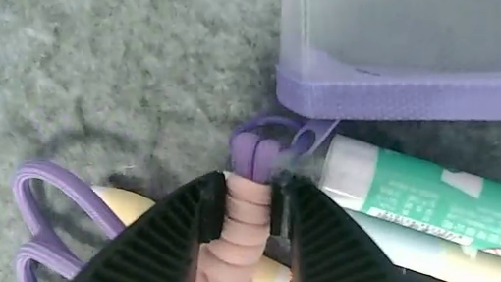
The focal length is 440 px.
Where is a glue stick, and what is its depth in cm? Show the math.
Location: (478, 213)
Endpoints: (446, 239), (465, 173)
Span in pixels = sqrt((465 - 446)^2 + (239 - 173)^2) = 69 px
Actual span: about 2.0 cm
Distance = focal length * actual span / span in pixels = 440 * 2.0 / 69 = 12.8 cm
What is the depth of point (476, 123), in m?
0.134
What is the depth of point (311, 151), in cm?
13.5
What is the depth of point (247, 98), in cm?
14.7
